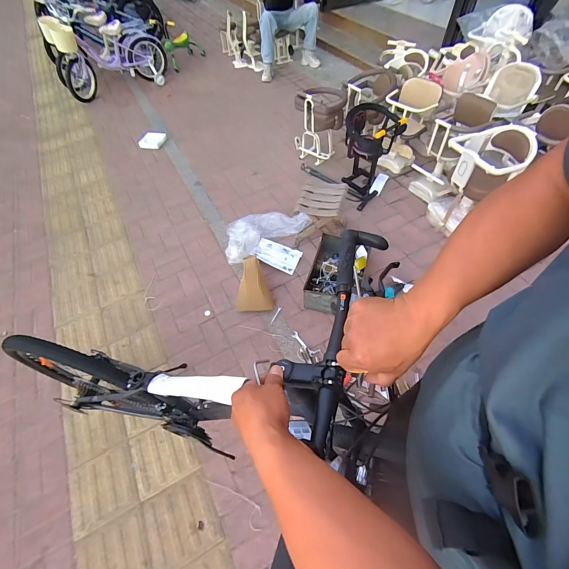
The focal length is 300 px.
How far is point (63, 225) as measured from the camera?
6.555ft

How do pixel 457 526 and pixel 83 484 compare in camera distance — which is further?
pixel 83 484

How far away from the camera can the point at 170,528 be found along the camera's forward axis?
1.043 meters

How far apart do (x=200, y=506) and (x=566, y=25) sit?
10.259 feet

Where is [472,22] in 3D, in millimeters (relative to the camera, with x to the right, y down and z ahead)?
(1223, -1705, 1929)

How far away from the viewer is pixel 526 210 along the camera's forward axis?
0.313 metres

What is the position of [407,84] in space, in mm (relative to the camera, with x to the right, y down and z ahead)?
(747, -1216, 1800)

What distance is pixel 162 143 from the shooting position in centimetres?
246.7

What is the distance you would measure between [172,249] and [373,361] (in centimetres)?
171.8

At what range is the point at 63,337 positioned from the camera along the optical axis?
1.501m

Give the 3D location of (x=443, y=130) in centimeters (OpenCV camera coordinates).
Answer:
(88.3, -85.3, 164.1)

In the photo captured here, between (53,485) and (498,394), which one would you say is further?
(53,485)

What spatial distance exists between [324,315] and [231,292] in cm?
51.9

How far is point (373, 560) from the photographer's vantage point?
0.732 ft

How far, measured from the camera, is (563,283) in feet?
0.710

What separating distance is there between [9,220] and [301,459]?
2556 mm

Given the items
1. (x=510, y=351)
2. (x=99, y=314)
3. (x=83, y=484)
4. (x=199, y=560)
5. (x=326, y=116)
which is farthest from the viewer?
(x=326, y=116)

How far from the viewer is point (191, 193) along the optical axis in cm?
211.0

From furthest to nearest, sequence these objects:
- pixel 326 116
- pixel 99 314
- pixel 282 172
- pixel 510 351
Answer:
1. pixel 282 172
2. pixel 326 116
3. pixel 99 314
4. pixel 510 351

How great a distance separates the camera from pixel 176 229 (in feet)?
6.278

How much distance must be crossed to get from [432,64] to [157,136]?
2.102 metres

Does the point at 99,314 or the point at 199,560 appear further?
the point at 99,314

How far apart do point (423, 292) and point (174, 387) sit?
2.150 ft
